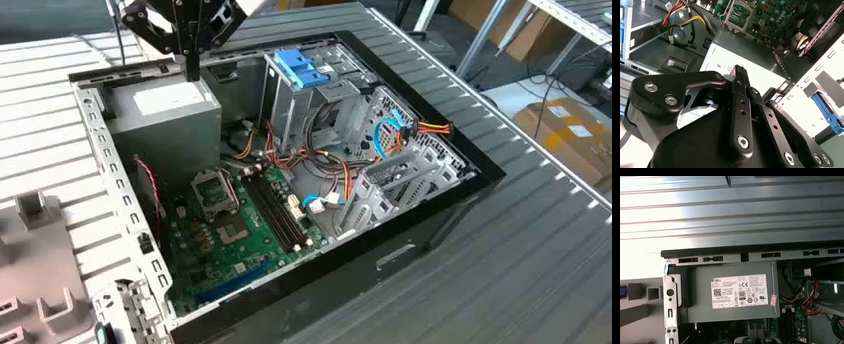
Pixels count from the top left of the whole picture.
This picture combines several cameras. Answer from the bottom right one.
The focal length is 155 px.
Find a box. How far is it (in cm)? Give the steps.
Location: (732, 293)
Edge pixels: (690, 294), (777, 288)
Apparent size = sqrt((777 - 690)^2 + (294 - 288)^2) = 87 px
Actual size ≈ 12.1 cm
Depth = focal length * actual size / apparent size = 155 * 12.1 / 87 = 21.6 cm
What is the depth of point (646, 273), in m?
0.374
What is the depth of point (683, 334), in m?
0.217
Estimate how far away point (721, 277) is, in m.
0.215
